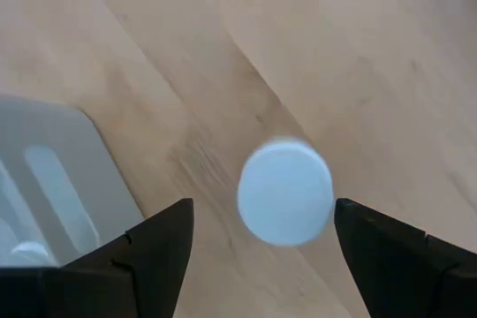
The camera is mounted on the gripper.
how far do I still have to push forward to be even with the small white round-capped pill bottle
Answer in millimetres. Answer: 7 mm
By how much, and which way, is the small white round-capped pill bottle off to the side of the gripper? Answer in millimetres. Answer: 10 mm to the right
